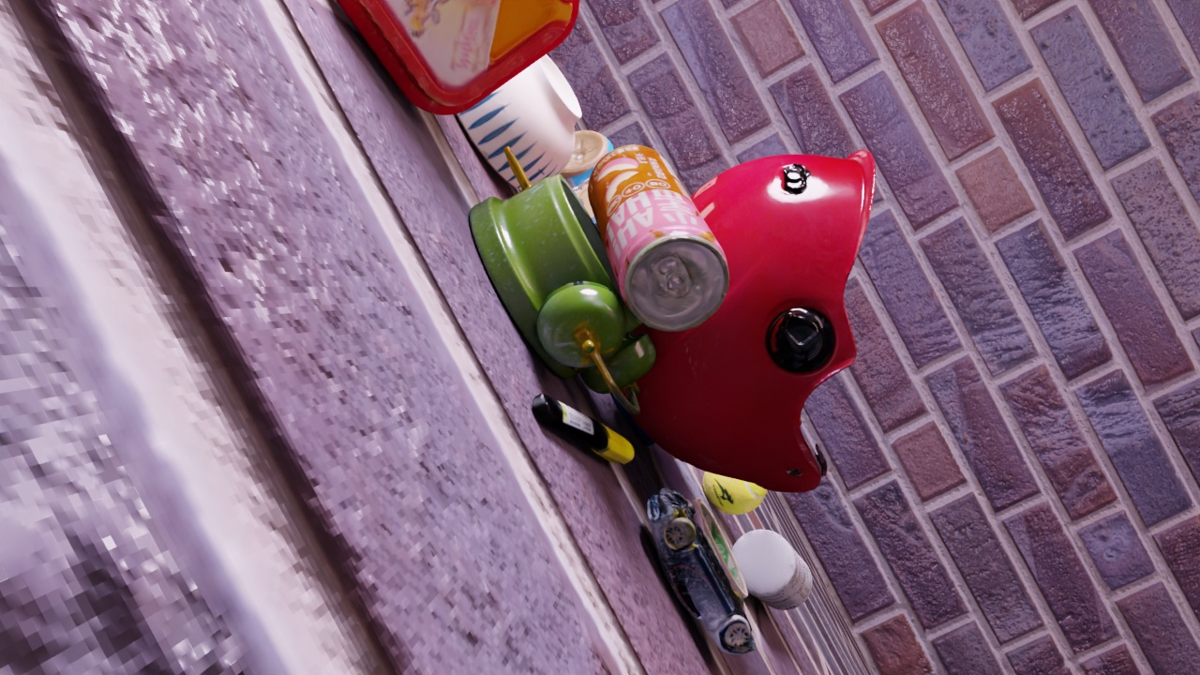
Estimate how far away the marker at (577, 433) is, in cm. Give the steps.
Opposite edges: (531, 402), (634, 457)
Real size parallel to the image plane: about 6.2 cm
Size in pixels = sqrt((634 - 531)^2 + (457 - 402)^2) = 117 px
Focal length: about 860 px
Distance = focal length * real size / size in pixels = 860 * 6.2 / 117 = 45.6 cm
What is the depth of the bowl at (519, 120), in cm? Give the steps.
Opposite edges: (483, 158), (575, 95)
Real size parallel to the image plane: about 8.5 cm
Size in pixels = sqrt((575 - 483)^2 + (158 - 95)^2) = 112 px
Distance = focal length * real size / size in pixels = 860 * 8.5 / 112 = 65.3 cm
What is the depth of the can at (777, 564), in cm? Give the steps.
Opposite edges: (757, 529), (791, 609)
Real size parallel to the image plane: about 8.3 cm
Size in pixels = sqrt((791 - 757)^2 + (609 - 529)^2) = 87 px
Distance = focal length * real size / size in pixels = 860 * 8.3 / 87 = 82.0 cm
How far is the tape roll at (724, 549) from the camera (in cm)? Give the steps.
Opposite edges: (695, 499), (748, 596)
Real size parallel to the image plane: about 8.9 cm
Size in pixels = sqrt((748 - 695)^2 + (596 - 499)^2) = 111 px
Distance = focal length * real size / size in pixels = 860 * 8.9 / 111 = 69.0 cm
